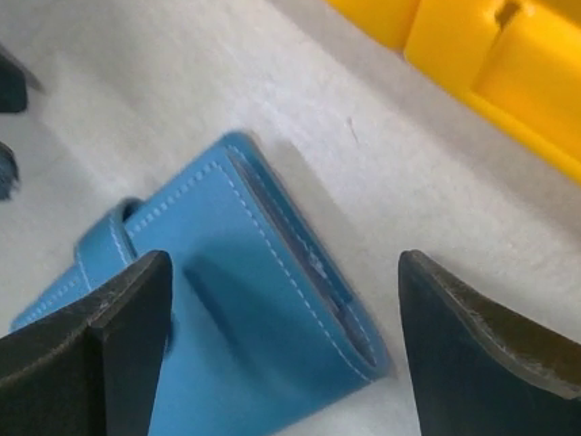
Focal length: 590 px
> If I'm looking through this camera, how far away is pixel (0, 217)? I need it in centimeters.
approximately 21.4 centimeters
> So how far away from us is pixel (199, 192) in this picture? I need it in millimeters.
approximately 158 millimeters
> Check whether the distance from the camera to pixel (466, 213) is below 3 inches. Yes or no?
no
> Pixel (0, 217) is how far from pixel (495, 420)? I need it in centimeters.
approximately 19.2 centimeters
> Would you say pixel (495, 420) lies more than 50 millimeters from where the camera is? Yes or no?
yes
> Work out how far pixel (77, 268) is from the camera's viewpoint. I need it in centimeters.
approximately 17.5 centimeters
